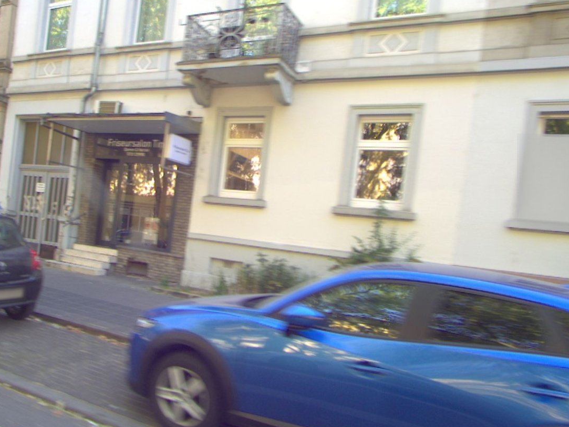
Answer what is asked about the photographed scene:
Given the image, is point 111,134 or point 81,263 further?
point 111,134

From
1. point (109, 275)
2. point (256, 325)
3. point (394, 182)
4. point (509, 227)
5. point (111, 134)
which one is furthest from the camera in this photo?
point (394, 182)

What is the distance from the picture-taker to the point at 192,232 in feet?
37.4

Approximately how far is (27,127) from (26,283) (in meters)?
9.34

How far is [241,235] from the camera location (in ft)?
35.9

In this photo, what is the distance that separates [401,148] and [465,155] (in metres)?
1.11

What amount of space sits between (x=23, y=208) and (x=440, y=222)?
10.8 metres

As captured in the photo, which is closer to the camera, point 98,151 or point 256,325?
point 256,325

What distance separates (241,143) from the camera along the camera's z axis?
11321 millimetres

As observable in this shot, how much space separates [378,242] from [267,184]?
258 centimetres

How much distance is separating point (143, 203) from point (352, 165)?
7346 mm

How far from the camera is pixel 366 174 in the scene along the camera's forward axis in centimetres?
1508

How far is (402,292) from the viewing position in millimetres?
3598

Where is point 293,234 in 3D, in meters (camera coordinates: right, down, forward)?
(0.17, 0.41, 10.55)

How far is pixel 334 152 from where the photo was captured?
1037cm

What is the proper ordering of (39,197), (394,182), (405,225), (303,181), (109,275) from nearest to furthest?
(405,225)
(303,181)
(109,275)
(39,197)
(394,182)

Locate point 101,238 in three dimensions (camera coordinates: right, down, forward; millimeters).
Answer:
(-4694, 603, 12793)

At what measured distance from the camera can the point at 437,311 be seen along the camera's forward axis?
3377 millimetres

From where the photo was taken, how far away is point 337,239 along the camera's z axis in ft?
33.5

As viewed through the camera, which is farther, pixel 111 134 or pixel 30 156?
pixel 30 156

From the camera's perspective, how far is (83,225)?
1257 cm

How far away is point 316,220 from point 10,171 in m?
8.97

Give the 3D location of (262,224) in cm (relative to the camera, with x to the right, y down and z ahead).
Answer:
(-47, 21, 1082)
